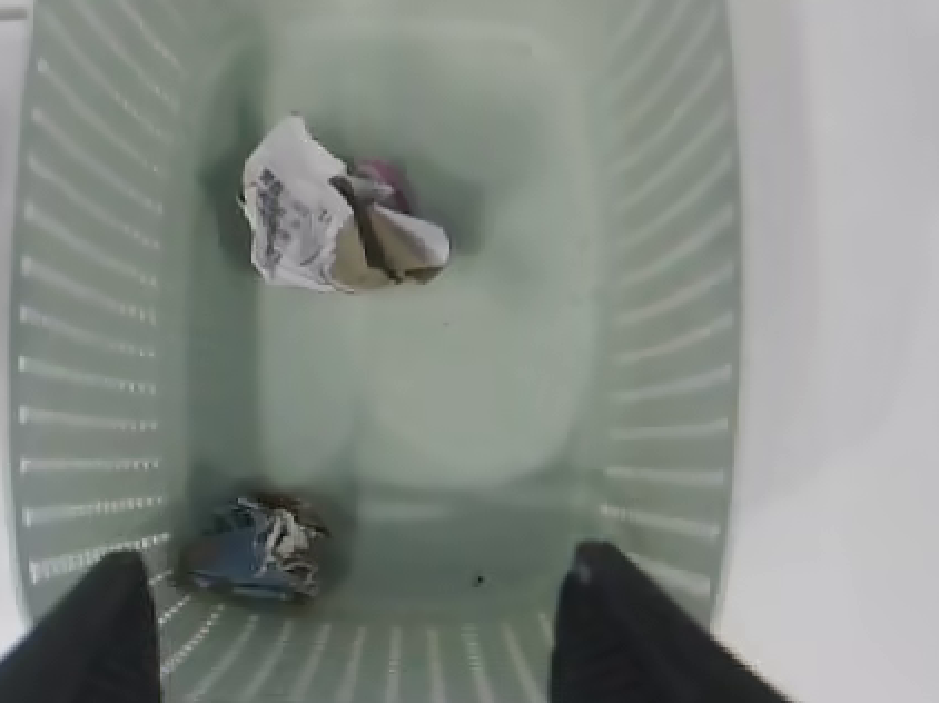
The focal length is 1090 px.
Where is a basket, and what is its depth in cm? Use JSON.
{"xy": [503, 25], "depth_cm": 33.1}
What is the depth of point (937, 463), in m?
0.311
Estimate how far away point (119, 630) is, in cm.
10.1
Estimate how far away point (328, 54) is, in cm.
33.8
